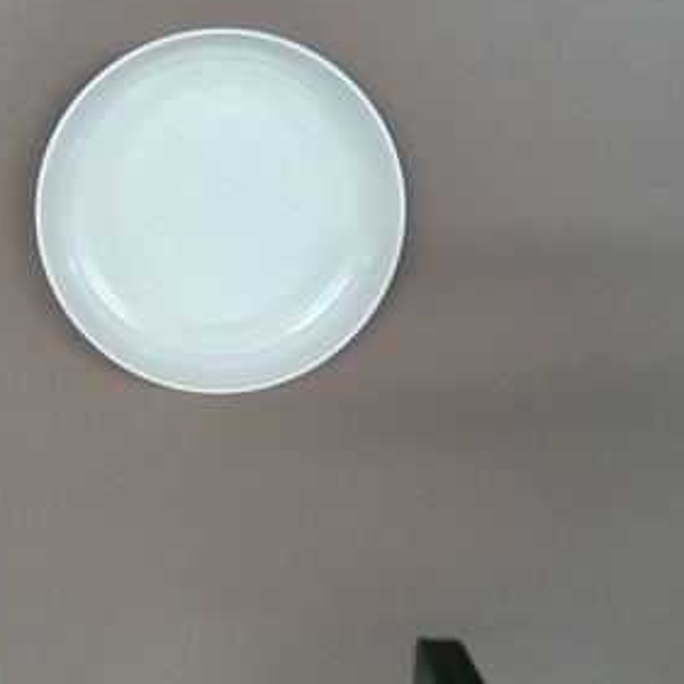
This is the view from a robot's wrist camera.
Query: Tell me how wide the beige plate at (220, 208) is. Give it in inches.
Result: about 7.8 inches
